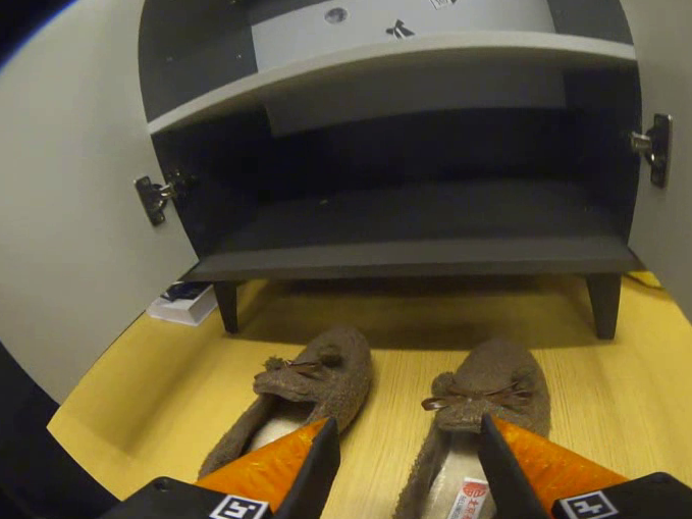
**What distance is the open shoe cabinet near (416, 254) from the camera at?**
273 mm

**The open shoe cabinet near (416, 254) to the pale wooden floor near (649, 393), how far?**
274 mm

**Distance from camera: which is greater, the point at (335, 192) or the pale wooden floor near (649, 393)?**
The point at (335, 192)

